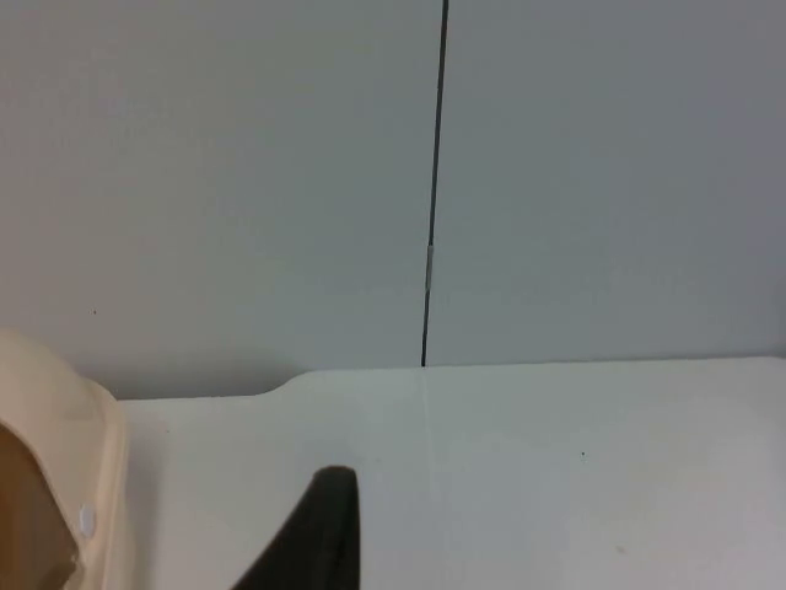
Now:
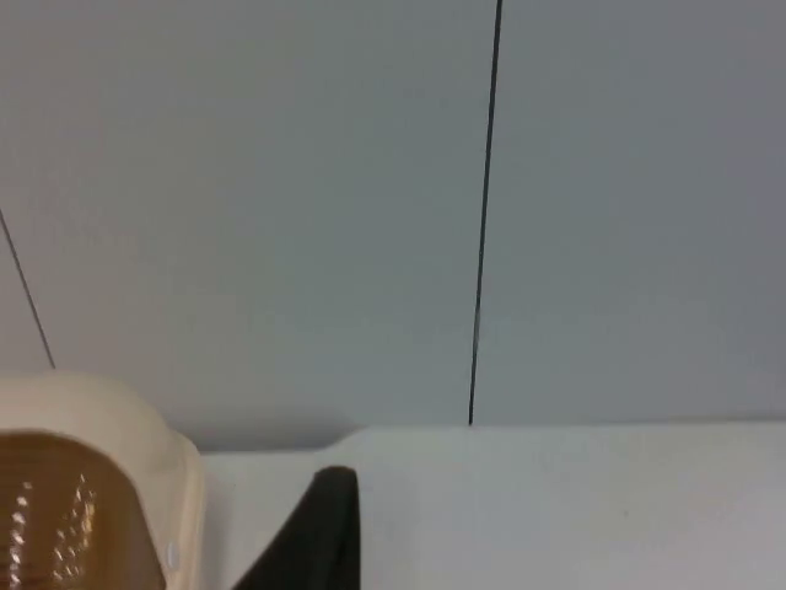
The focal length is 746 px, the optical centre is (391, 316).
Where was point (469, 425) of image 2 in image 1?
[422, 367]
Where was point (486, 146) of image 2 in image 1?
[444, 59]
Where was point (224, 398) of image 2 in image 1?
[154, 338]
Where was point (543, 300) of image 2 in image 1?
[502, 234]
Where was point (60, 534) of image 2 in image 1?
out of view
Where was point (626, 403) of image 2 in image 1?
[586, 344]
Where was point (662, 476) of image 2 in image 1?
[620, 419]
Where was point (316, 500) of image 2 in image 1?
on the gripper
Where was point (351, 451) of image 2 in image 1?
[295, 395]
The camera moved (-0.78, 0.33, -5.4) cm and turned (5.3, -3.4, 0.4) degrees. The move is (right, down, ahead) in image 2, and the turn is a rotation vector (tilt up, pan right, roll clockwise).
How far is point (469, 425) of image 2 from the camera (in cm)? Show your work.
Match in image 1: (422, 367)
Lens distortion: small
With the camera's turn undone = (422, 367) rotated by (-5.3, 3.4, -0.4) degrees = (468, 437)
Parallax in y = 437 - 425 = 12 px
Pixels from centre = 437 - 316 = 121 px
Depth = (focal length × move down - pixels from centre × move ahead) / parallax = (746 × 0.33 - 121 × (-5.4)) / 12 = (246.18 - (-653.4)) / 12 = 899.58 / 12 = 75.0 cm
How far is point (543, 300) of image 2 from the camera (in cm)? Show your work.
Match in image 1: (502, 234)
Lens distortion: small
With the camera's turn undone = (502, 234) rotated by (-5.3, 3.4, -0.4) degrees = (547, 302)
Parallax in x = 547 - 543 = 4 px, too small to triangulate
Depth by eye ≈ 66.4 cm
